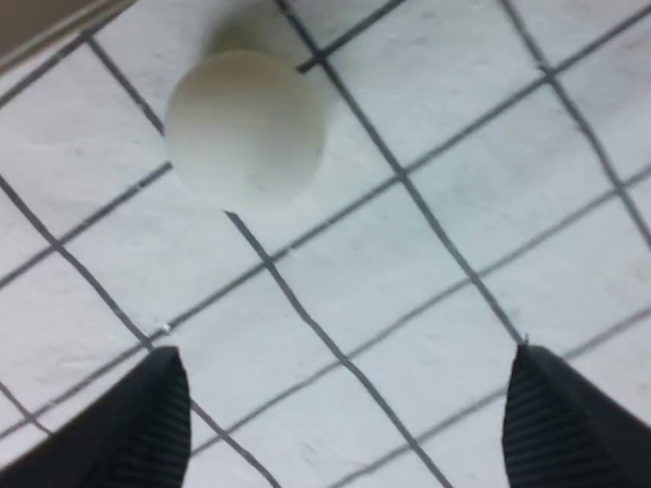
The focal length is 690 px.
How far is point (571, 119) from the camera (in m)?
0.19
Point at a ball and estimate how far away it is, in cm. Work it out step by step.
Pixel: (245, 114)
Edges: (167, 112), (322, 151)
Apparent size = sqrt((322 - 167)^2 + (151 - 112)^2) = 160 px
Actual size: about 3.9 cm
Distance from the camera = focal length * actual size / apparent size = 690 * 3.9 / 160 = 16.8 cm
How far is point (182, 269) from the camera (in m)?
0.21
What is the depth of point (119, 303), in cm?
21.1
